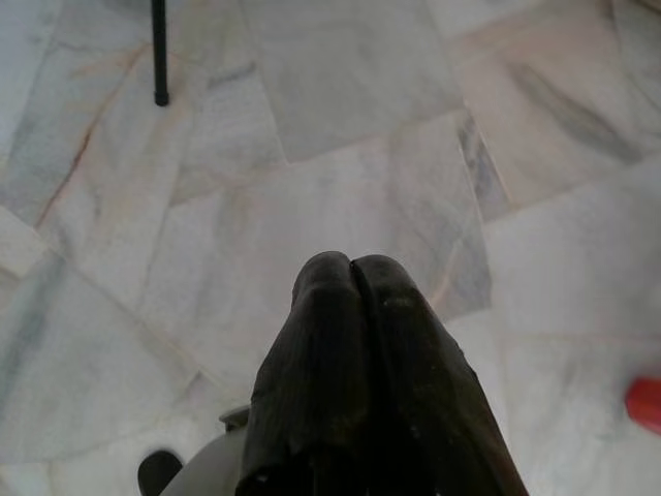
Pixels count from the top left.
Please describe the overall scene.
The camera looks down at a pale, veined floor laid in irregular pieces, with two dark gripper fingers held together at the lower centre. A thin black rod or leg is visible at the upper left, and part of a red object appears at the right edge. A dark rounded shape and a pale grey form can be seen near the lower left.
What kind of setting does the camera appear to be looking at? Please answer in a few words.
A tiled floor, viewed from above
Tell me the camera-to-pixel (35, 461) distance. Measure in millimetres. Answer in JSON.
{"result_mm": 643}
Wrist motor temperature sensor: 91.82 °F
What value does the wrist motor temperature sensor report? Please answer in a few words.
91.82 °F
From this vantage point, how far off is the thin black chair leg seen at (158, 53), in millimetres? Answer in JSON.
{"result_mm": 643}
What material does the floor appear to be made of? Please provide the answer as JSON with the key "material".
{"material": "marble or similar veined stone"}
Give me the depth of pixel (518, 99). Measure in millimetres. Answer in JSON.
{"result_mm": 709}
